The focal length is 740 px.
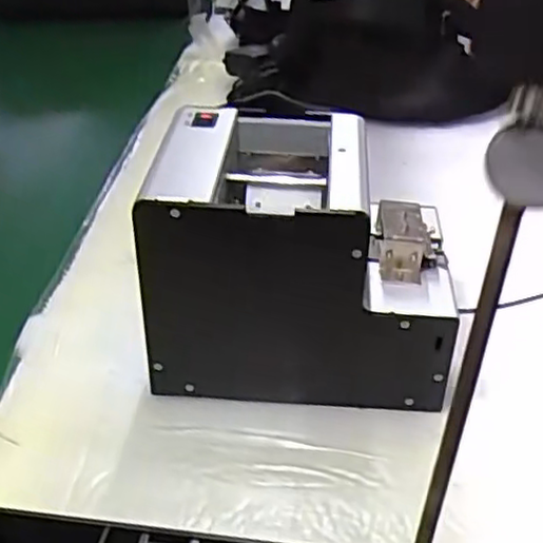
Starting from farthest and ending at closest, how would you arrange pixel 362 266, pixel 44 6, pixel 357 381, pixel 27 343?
pixel 44 6
pixel 27 343
pixel 357 381
pixel 362 266

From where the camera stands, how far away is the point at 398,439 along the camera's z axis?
0.438 metres

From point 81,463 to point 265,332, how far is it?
0.127m

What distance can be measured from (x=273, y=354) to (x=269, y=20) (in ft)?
2.009

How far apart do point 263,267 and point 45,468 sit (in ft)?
0.546

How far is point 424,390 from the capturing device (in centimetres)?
44.2

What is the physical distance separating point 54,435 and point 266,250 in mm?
170

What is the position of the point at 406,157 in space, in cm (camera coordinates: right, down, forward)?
(13.8, -11.6, 74.7)

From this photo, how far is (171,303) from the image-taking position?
1.384 ft

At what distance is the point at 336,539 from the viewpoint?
378 mm

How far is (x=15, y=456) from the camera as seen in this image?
0.421 metres

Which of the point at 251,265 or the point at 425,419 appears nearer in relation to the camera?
the point at 251,265

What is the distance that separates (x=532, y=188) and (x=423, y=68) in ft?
2.148

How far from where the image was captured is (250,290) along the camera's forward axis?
41.2cm

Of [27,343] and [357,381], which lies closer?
[357,381]

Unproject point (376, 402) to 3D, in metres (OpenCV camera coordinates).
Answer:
(0.065, 0.080, 0.452)

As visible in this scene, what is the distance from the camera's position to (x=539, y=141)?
0.486ft

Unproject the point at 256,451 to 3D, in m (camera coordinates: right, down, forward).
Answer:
(-0.008, 0.104, 0.426)

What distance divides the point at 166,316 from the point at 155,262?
0.125 ft

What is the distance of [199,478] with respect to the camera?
0.413 m

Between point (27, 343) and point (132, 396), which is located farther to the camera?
point (27, 343)

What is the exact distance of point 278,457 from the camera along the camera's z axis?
1.388ft

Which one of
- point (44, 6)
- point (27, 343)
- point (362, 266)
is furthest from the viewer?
point (44, 6)
